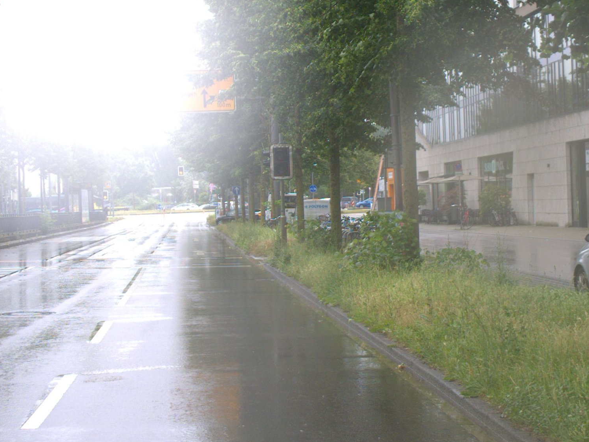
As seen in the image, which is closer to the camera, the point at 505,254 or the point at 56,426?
the point at 56,426

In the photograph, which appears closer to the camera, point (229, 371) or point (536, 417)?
point (536, 417)

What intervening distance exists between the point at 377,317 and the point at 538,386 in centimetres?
708

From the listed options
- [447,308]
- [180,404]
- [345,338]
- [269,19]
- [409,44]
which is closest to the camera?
[447,308]

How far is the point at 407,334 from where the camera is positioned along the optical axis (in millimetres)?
13886

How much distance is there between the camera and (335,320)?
18395 millimetres

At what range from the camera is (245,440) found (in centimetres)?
5519

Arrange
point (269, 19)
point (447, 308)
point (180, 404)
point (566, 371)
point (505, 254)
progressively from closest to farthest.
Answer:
point (566, 371) → point (447, 308) → point (505, 254) → point (269, 19) → point (180, 404)

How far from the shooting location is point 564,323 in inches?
498

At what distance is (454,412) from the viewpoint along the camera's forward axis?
10531 mm

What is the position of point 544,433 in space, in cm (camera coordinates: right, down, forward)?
(149, 126, 803)

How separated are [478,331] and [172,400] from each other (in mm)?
44272

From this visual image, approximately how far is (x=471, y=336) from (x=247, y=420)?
44.0 meters

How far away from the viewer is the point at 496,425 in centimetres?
892

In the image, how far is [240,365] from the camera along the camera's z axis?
182ft

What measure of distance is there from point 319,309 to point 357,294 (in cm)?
165

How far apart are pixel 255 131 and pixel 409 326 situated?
1894 inches

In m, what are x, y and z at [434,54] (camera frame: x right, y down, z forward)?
(2.17, -2.57, 20.86)

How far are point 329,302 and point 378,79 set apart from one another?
5.32 metres

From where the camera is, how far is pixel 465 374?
35.6 feet

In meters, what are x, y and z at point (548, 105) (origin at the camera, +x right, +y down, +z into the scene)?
(3.74, -1.68, 19.85)

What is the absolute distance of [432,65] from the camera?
75.8 feet

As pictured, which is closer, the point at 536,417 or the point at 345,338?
the point at 536,417
